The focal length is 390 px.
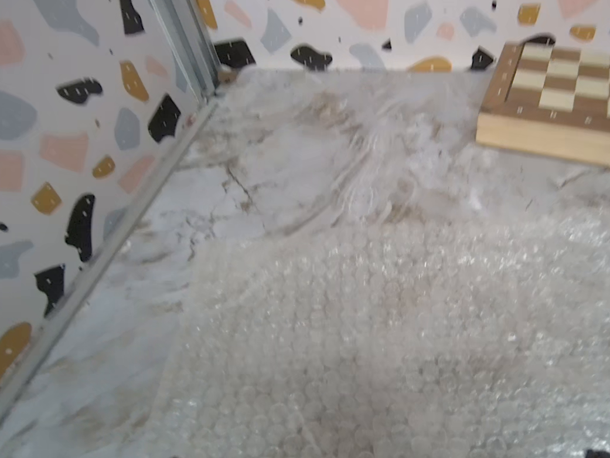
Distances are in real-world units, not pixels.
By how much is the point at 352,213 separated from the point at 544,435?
18.1 cm

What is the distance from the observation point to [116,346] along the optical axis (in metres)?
0.268

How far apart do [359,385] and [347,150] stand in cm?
19.9

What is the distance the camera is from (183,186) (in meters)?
0.363

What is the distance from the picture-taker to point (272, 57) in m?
0.514

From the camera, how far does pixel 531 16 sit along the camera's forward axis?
386 mm

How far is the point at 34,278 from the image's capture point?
36.3 cm

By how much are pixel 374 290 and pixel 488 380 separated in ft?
0.277

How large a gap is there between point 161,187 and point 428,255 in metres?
0.236

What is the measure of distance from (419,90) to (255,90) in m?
0.178

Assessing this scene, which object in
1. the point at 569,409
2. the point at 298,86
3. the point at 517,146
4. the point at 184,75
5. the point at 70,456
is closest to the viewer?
the point at 569,409

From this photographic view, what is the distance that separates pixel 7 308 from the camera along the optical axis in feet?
1.116

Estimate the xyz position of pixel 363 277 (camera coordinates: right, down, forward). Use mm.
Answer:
(39, 30, 252)

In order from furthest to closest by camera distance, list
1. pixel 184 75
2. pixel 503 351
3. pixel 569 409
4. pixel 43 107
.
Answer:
pixel 184 75
pixel 43 107
pixel 503 351
pixel 569 409

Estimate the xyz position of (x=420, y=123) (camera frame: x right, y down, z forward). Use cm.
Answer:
(10.7, -9.1, 35.1)

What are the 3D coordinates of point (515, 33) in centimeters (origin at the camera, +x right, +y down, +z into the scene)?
(23.1, -20.2, 40.1)

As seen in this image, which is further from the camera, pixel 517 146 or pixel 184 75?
pixel 184 75

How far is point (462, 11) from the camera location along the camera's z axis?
410mm

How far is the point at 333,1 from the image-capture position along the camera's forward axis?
0.453m

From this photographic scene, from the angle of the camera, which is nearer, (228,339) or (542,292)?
(542,292)

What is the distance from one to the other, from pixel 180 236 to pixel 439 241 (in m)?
0.192

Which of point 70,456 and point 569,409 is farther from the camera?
point 70,456

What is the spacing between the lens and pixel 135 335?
0.270 metres
